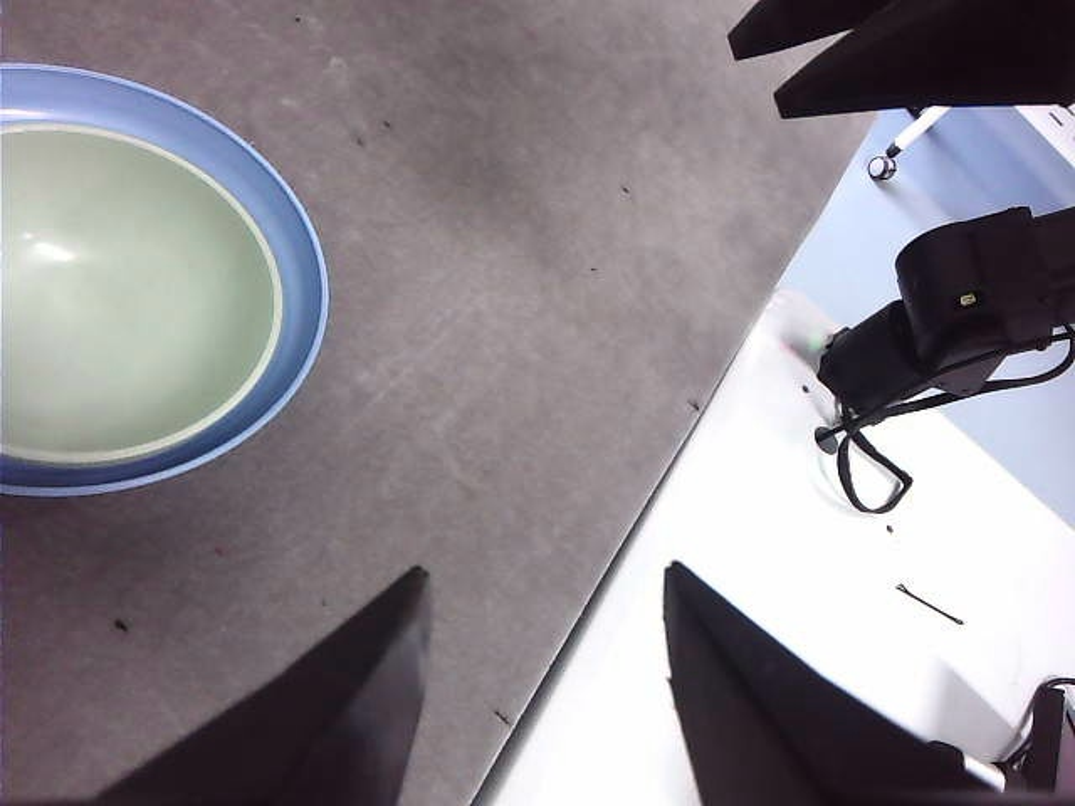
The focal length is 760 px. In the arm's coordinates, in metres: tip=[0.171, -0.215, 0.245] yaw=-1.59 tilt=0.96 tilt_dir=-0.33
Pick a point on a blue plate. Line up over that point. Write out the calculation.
Blue plate: pixel (39, 93)
Going straight down, the gripper lands at: (329, 751)
Error right in the image ≈ -0.164 m
Error up in the image ≈ 0.242 m
Image right, in the arm's axes = (cos(yaw), sin(yaw)) = (cos(-1.59), sin(-1.59)) = (-0.019, -1.000)
Image up, in the arm's axes = (-sin(yaw), cos(yaw)) = (1.000, -0.019)
Move = error right × image right + error up × image up = -0.164 × (-0.019, -1.000) + 0.242 × (1.000, -0.019) = (0.245, 0.159) m
Goal = tip + move = (0.171, -0.215) + (0.245, 0.159) = (0.416, -0.056) m
Length of the move = √(0.245² + 0.159²) = 0.292 m
Lined up before the move (within 0.02 m)? 0.292 ≥ 0.02, so no
